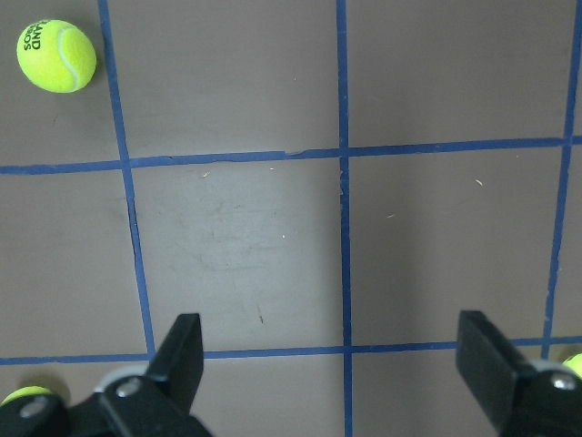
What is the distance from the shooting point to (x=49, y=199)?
47.5 cm

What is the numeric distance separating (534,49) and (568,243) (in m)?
0.218

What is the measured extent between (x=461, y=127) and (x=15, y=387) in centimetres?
62.1

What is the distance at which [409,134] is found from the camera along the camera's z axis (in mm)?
455

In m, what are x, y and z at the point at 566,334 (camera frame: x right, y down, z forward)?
(0.323, 0.142, 0.511)

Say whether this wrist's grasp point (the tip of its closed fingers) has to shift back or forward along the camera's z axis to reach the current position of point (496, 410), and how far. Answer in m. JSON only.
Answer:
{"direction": "back", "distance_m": 0.045}

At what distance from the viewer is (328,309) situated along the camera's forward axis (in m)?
0.505

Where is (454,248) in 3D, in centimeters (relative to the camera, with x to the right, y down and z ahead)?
(17.8, 3.6, 48.6)

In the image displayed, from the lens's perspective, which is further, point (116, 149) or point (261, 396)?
point (261, 396)

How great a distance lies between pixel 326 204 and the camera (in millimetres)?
475

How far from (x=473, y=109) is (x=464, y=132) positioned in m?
0.025

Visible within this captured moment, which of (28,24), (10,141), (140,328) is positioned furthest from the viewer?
(140,328)

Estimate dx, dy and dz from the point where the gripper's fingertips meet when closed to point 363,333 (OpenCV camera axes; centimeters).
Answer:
(6.7, 10.2, 35.3)

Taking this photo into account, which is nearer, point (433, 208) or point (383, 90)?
point (383, 90)

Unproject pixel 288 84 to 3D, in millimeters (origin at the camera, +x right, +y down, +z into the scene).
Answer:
(-10, -138, 444)

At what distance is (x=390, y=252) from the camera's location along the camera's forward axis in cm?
48.8

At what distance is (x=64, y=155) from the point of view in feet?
1.521

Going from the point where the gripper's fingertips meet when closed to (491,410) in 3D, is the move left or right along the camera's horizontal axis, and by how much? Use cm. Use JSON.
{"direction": "right", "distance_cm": 4.2}

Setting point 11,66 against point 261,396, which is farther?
point 261,396

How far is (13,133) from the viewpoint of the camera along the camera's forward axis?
18.04 inches

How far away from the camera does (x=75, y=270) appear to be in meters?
0.496

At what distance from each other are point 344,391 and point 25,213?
43.0 centimetres

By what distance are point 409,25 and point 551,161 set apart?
21.3cm

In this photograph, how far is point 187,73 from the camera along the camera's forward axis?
17.40 inches

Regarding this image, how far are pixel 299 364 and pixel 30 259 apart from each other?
341 millimetres

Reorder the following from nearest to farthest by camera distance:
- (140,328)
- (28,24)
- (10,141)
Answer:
(28,24) < (10,141) < (140,328)

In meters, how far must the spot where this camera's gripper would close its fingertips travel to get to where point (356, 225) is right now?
0.327
